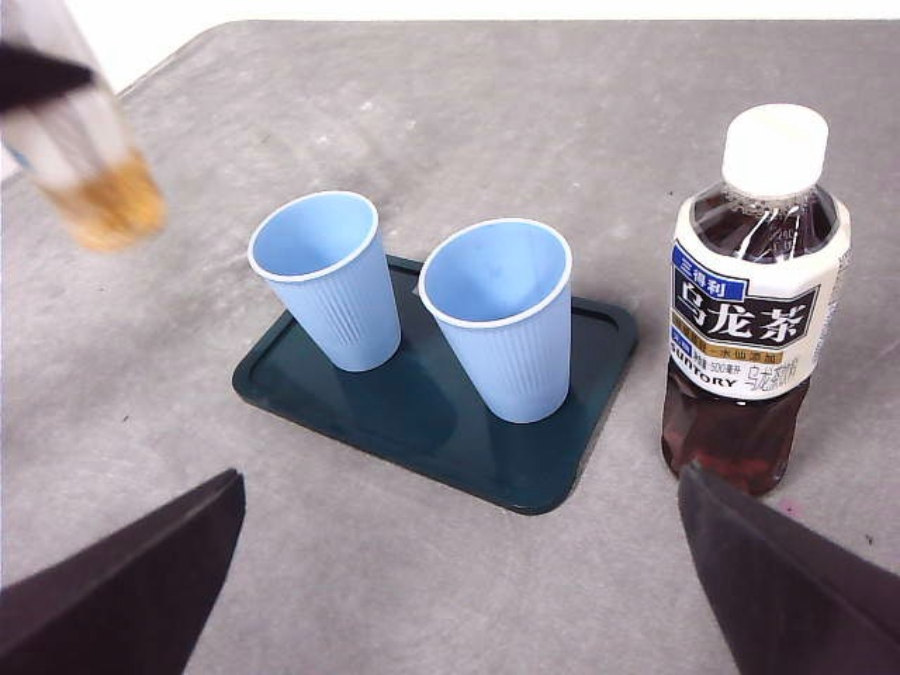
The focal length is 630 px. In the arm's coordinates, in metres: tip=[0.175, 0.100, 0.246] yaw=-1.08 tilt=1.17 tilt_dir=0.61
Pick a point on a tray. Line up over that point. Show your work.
Tray: pixel (414, 411)
Spot straight below the gripper: below the picture
Offset right in the picture ≈ -0.089 m
Offset up in the picture ≈ 0.195 m
Picture right, in the arm's axes = (cos(yaw), sin(yaw)) = (cos(-1.08), sin(-1.08)) = (0.471, -0.882)
Picture up, in the arm's axes = (-sin(yaw), cos(yaw)) = (0.882, 0.471)
Move = offset right × picture right + offset up × picture up = -0.089 × (0.471, -0.882) + 0.195 × (0.882, 0.471) = (0.130, 0.170) m
Goal = tip + move = (0.175, 0.100) + (0.130, 0.170) = (0.305, 0.270) m
Distance to move = √(0.130² + 0.170²) = 0.214 m
Lined up already (within 0.02 m)? 0.214 ≥ 0.02, so no
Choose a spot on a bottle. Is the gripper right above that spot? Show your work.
Bottle: pixel (761, 252)
Spot straight below the gripper: below the picture
Offset right in the picture ≈ 0.092 m
Offset up in the picture ≈ 0.110 m
Picture right, in the arm's axes = (cos(yaw), sin(yaw)) = (cos(-1.08), sin(-1.08)) = (0.471, -0.882)
Picture up, in the arm's axes = (-sin(yaw), cos(yaw)) = (0.882, 0.471)
Move = offset right × picture right + offset up × picture up = 0.092 × (0.471, -0.882) + 0.110 × (0.882, 0.471) = (0.140, -0.029) m
Goal = tip + move = (0.175, 0.100) + (0.140, -0.029) = (0.315, 0.071) m
Distance to move = √(0.140² + (-0.029)²) = 0.143 m
Lined up (within 0.02 m)? 0.143 ≥ 0.02, so no
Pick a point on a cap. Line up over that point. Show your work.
Cap: pixel (776, 141)
Spot straight below the gripper: below the picture
Offset right in the picture ≈ 0.099 m
Offset up in the picture ≈ 0.124 m
Picture right, in the arm's axes = (cos(yaw), sin(yaw)) = (cos(-1.08), sin(-1.08)) = (0.471, -0.882)
Picture up, in the arm's axes = (-sin(yaw), cos(yaw)) = (0.882, 0.471)
Move = offset right × picture right + offset up × picture up = 0.099 × (0.471, -0.882) + 0.124 × (0.882, 0.471) = (0.156, -0.029) m
Goal = tip + move = (0.175, 0.100) + (0.156, -0.029) = (0.331, 0.071) m
Distance to move = √(0.156² + (-0.029)²) = 0.159 m
Lined up already (within 0.02 m)? 0.159 ≥ 0.02, so no
